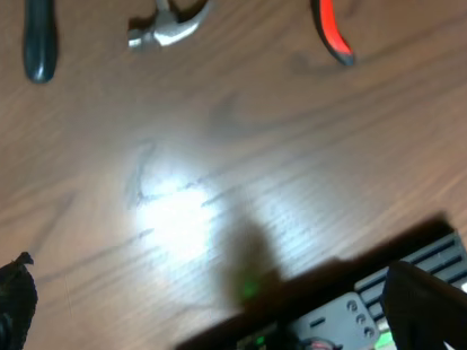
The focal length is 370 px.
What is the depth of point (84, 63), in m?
0.275
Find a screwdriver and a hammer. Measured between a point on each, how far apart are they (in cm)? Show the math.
Screwdriver: at (40, 36), depth: about 25.4 cm
Hammer: at (167, 31), depth: about 26.4 cm
Gap in the image plane: about 8.8 cm
Depth gap = 26.4 - 25.4 = 1.0 cm
Straight-line distance = sqrt(gap in the image plane^2 + depth gap^2) = sqrt(8.8^2 + 1.0^2) = 8.9 cm
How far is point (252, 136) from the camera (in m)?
0.300
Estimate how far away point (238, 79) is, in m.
0.284
